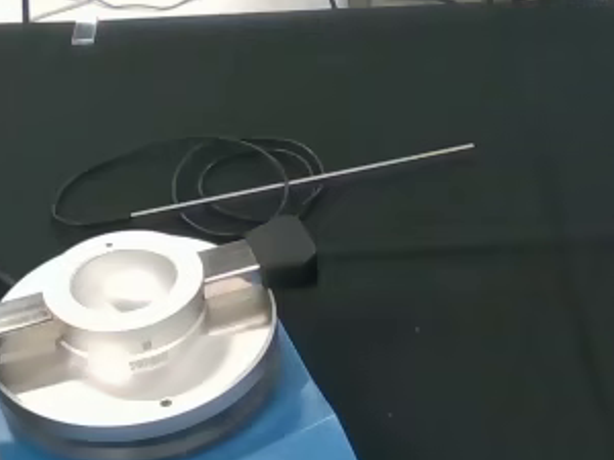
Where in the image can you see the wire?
(195, 191)

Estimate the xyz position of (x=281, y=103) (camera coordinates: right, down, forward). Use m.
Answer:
(-0.019, -0.097, 0.963)

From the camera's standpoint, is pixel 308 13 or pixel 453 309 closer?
pixel 453 309

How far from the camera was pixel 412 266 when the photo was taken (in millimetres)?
796

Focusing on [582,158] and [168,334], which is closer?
[168,334]

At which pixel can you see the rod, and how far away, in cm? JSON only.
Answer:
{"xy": [383, 164], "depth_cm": 89.0}

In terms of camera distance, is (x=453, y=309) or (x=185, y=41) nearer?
(x=453, y=309)

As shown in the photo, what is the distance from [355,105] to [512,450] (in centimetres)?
37.0

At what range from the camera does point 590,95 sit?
3.121ft

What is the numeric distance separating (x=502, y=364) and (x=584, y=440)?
72 millimetres

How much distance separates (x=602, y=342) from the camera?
0.729m

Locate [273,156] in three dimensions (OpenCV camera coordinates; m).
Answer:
(-0.024, -0.053, 0.904)

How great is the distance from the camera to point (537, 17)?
3.466 feet

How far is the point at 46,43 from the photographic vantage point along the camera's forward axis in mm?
1052

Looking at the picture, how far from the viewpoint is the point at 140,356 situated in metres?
0.587

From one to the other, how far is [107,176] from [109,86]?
126mm

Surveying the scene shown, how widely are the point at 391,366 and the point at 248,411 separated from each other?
14.1cm

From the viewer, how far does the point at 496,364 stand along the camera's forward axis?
71.7 cm

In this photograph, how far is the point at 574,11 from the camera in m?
1.060
